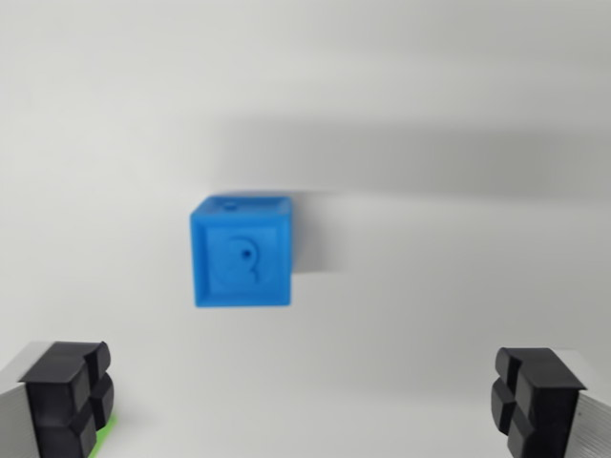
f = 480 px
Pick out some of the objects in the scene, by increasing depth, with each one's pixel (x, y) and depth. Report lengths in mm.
1. blue cube block: [242, 246], 261 mm
2. green plastic object: [102, 434], 337 mm

